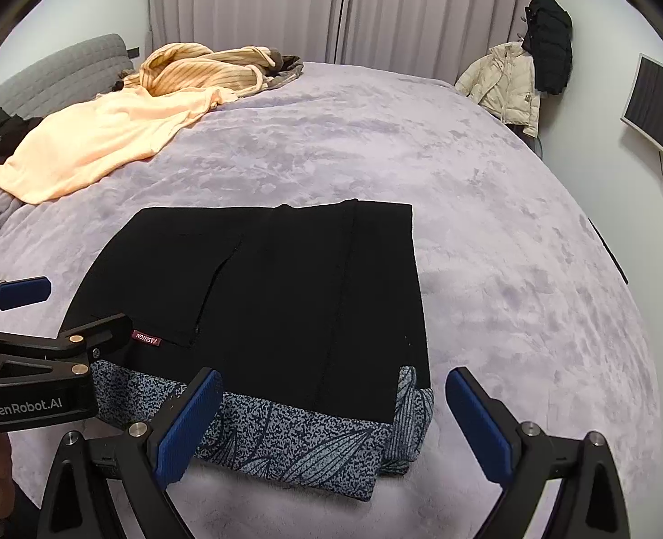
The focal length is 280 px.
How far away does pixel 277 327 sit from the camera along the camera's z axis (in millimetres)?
153

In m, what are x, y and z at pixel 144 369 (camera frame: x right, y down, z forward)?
(-0.109, 0.055, 0.126)

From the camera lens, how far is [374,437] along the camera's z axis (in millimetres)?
113

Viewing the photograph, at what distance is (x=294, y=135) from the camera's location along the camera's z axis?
438 mm

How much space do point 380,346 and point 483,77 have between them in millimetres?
2026

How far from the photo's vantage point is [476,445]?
0.072 m

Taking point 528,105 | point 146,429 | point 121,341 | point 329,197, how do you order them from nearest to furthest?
point 146,429 → point 121,341 → point 329,197 → point 528,105

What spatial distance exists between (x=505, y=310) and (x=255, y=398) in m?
0.227

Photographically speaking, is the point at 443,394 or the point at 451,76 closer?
the point at 443,394

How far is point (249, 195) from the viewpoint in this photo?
33.1 centimetres

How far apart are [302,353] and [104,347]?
0.353 ft

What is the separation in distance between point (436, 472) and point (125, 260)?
28.2 cm

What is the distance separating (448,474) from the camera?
134mm

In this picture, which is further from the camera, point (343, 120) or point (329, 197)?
point (343, 120)

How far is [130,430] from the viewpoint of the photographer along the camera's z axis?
0.058 m

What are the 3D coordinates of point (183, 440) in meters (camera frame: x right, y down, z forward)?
(-0.048, 0.053, 0.067)

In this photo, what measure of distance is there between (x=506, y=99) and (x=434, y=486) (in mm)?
1936

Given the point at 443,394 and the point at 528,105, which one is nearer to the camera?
the point at 443,394

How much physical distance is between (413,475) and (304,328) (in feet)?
0.393

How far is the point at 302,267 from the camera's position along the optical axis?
0.179m

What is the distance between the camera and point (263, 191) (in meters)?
0.335

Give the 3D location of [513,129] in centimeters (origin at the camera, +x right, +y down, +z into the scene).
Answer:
(114.2, -91.6, 132.1)

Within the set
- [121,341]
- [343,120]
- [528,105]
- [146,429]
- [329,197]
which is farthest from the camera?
[528,105]
